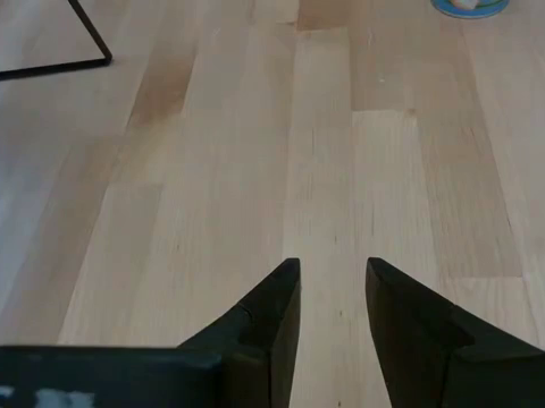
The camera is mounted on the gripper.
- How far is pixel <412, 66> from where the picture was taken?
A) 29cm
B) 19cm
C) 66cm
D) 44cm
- A) 29cm
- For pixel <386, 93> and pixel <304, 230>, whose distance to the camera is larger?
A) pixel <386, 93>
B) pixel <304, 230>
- A) pixel <386, 93>
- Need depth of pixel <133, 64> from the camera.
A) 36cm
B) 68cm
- A) 36cm
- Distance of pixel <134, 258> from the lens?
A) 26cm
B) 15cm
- A) 26cm
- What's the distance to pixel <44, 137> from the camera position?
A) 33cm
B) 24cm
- A) 33cm
